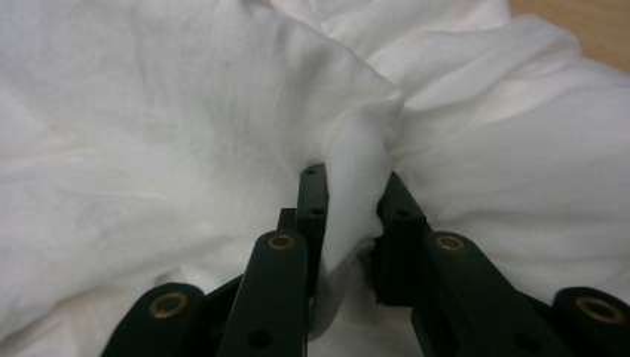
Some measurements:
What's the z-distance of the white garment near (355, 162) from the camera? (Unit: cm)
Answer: Estimated at 8.9 cm.
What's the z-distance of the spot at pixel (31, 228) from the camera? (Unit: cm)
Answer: Estimated at 13.5 cm.
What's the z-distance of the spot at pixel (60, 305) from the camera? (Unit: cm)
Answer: Estimated at 11.4 cm.
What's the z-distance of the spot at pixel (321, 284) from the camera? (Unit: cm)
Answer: Estimated at 7.7 cm.
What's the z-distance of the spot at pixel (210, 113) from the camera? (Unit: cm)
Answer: Estimated at 12.9 cm.
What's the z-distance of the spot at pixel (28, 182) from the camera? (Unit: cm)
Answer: Estimated at 15.3 cm.
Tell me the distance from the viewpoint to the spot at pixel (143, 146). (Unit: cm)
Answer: It's 13.6 cm away.
